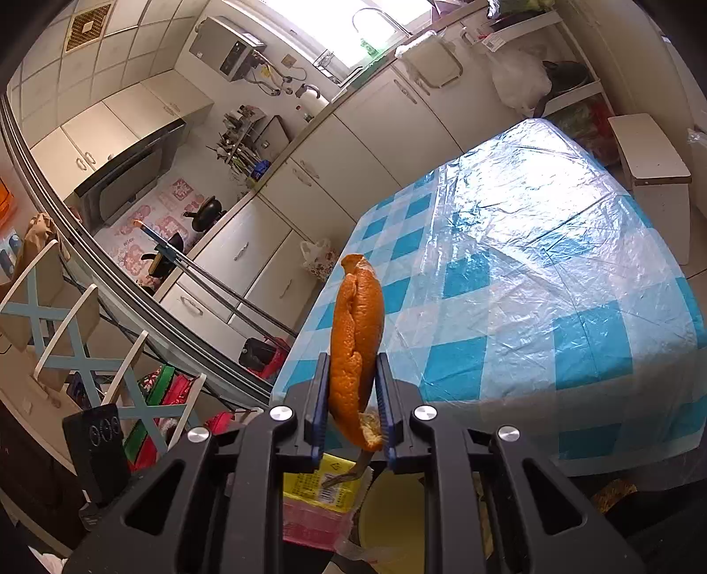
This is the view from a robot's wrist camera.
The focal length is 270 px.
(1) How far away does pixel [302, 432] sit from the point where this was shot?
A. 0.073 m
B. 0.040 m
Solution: A
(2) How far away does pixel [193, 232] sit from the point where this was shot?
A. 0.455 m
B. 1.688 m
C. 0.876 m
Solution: B
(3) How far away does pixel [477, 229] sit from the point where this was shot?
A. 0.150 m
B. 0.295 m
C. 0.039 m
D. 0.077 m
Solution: B
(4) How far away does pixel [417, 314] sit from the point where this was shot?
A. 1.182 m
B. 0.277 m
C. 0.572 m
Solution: B
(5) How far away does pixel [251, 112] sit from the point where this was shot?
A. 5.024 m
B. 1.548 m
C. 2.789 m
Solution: B
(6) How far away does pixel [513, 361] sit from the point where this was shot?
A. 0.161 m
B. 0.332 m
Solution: A
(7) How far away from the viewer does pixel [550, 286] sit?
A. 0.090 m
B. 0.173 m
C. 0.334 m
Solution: B
